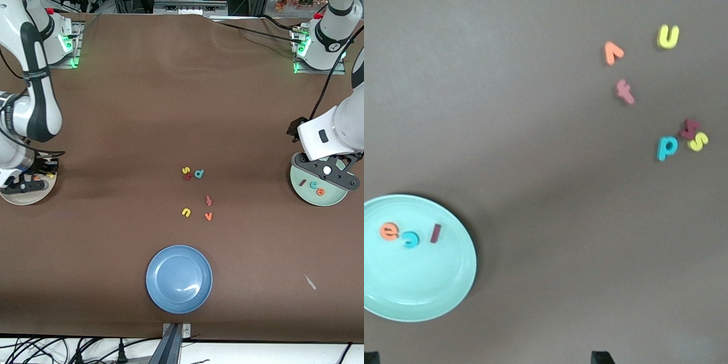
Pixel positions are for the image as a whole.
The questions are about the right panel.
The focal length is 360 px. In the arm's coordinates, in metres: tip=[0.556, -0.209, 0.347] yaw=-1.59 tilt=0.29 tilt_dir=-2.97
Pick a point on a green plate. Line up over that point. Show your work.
Green plate: pixel (405, 277)
Spot straight below the gripper: (486, 178)
Offset right in the picture ~ -0.125 m
Offset up in the picture ~ -0.141 m
Picture right, in the arm's axes = (cos(yaw), sin(yaw)) = (cos(-1.59), sin(-1.59)) = (-0.019, -1.000)
Picture up, in the arm's axes = (-sin(yaw), cos(yaw)) = (1.000, -0.019)
Move = offset right * picture right + offset up * picture up = -0.125 * (-0.019, -1.000) + (-0.141) * (1.000, -0.019) = (-0.139, 0.128) m
Target = tip + move = (0.556, -0.209) + (-0.139, 0.128) = (0.417, -0.081) m
Distance to move = sqrt((-0.139)**2 + 0.128**2) = 0.189 m
Already lined up (within 0.02 m)? 0.189 >= 0.02, so no
